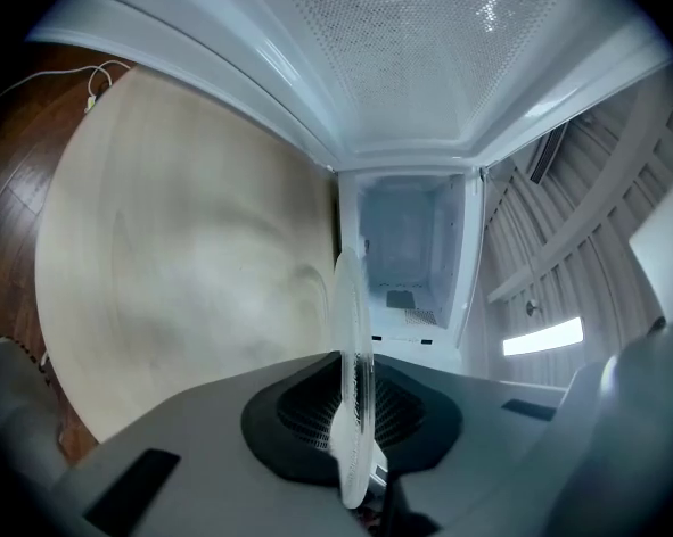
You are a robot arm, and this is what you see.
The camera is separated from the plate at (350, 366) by 0.096 metres.
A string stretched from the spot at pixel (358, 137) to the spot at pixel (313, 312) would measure 0.238 metres.
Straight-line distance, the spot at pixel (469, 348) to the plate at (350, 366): 3.313 metres.
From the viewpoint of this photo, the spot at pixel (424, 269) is 0.494 metres away.
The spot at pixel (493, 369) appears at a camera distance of 1.920 metres.
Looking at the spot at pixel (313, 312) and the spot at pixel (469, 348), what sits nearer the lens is the spot at pixel (313, 312).
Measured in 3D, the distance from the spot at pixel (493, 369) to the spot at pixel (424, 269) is 3.159 metres.
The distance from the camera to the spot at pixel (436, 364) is 0.267 metres.
